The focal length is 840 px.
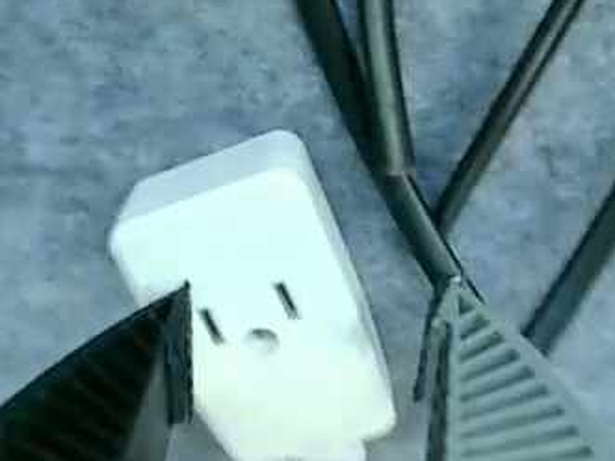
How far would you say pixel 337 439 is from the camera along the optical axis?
5.48 inches

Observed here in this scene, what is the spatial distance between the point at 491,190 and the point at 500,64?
19 millimetres

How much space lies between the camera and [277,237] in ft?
0.396

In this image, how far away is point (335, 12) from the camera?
0.116 metres

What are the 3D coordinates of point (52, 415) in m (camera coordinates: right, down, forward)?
(-0.031, 0.022, 0.100)

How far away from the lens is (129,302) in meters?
0.135

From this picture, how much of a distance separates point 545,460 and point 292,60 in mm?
61

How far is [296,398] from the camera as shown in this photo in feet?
0.442

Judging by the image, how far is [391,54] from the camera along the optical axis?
0.385 feet

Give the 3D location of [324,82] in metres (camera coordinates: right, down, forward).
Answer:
(0.002, -0.021, 0.121)

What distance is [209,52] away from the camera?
4.62 inches

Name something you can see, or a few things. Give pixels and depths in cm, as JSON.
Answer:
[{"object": "white plastic outlet socket", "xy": [248, 259], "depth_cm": 12.2}]

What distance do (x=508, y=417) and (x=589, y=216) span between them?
0.145 feet

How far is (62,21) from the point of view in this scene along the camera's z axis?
114 mm

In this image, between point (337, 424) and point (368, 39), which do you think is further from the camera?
point (337, 424)

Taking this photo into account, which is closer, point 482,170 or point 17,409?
point 17,409

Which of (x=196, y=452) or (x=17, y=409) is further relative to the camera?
(x=196, y=452)

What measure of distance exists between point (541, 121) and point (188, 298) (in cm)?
5.8
